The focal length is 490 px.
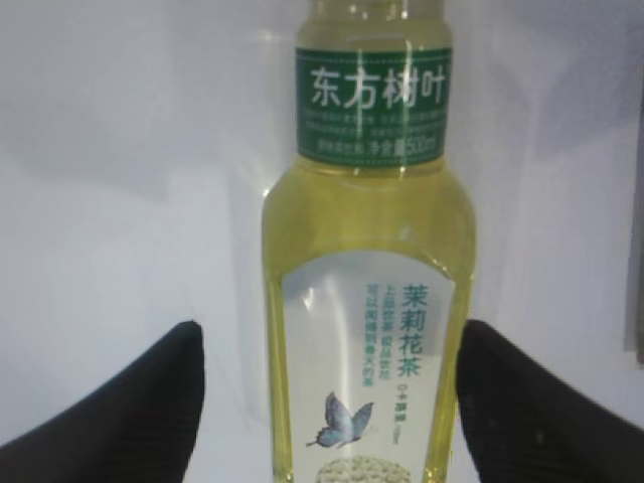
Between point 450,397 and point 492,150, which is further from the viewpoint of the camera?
point 492,150

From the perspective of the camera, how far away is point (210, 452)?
23.2cm

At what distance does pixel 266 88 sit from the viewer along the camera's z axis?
16.4 centimetres

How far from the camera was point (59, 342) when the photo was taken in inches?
8.27

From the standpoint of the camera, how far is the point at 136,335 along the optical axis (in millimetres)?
207

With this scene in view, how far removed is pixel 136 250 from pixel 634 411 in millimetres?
216

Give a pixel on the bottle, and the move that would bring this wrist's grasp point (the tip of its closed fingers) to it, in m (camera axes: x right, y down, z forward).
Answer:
(367, 303), offset (0.009, -0.012, 0.004)

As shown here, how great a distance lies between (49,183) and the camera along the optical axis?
181 mm

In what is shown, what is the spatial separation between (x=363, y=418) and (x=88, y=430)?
8.3cm

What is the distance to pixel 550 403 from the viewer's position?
0.269 feet

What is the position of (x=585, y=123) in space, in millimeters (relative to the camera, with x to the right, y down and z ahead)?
(86, -33, 164)

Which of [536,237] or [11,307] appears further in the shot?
[11,307]

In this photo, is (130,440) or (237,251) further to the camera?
(237,251)

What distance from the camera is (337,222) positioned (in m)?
0.12

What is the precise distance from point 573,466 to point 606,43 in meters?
0.14

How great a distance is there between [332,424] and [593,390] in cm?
12.9

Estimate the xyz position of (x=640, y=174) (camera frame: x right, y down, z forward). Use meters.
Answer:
(0.108, -0.017, 0.170)

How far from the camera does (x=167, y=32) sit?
0.16 meters
